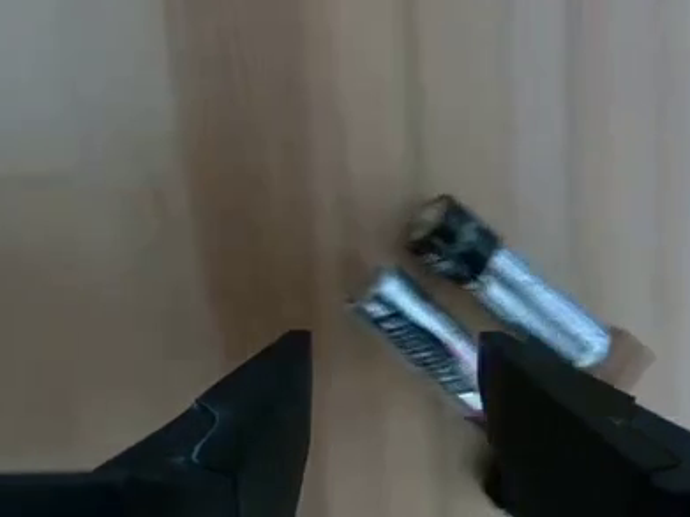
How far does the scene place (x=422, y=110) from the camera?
0.389 ft

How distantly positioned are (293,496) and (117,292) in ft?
0.164

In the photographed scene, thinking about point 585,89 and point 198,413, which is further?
point 585,89

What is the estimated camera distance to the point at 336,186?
0.116 meters

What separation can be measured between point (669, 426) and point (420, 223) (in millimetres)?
59

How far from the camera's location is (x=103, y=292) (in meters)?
0.107

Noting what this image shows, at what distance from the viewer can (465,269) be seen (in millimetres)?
112

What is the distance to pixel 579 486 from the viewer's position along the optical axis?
0.071m

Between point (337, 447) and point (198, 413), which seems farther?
point (337, 447)

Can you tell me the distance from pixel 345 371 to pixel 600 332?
0.180 ft

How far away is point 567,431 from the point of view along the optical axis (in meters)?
0.073

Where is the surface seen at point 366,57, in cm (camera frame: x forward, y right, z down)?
(11.5, 0.4, -4.0)

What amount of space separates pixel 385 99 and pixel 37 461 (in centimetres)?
9.8

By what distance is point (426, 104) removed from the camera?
119mm

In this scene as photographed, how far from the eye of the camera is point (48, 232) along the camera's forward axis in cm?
10.4

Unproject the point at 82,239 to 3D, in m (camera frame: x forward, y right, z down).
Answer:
(0.105, -0.049, -0.004)

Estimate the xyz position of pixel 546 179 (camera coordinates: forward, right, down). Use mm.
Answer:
(127, 44, -18)

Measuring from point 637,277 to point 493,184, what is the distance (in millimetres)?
44

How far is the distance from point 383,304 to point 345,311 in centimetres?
1.4

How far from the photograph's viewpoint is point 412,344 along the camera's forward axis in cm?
11.0

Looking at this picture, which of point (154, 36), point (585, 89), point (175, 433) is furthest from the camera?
point (585, 89)

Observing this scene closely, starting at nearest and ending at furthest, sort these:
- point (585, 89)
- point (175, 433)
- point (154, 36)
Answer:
point (175, 433)
point (154, 36)
point (585, 89)

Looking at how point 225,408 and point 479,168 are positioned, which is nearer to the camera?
point 225,408
